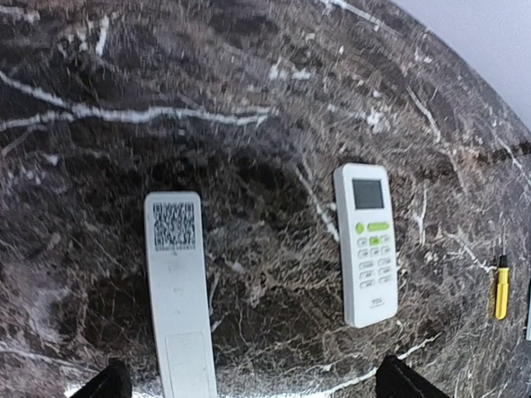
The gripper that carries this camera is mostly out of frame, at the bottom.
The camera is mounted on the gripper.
(1) How far into the scene is the remote control at (361, 184), counting from the camera?
Solution: 25.0 centimetres.
(2) How far must I translate sideways so my jaws align with the QR-code remote?
Solution: Left 4.7 centimetres.
(3) From the wrist cam's point of view, where is the remote control at (361, 184) relative to the gripper's aim, horizontally and vertically?
Solution: Right 9.3 centimetres, up 1.1 centimetres.
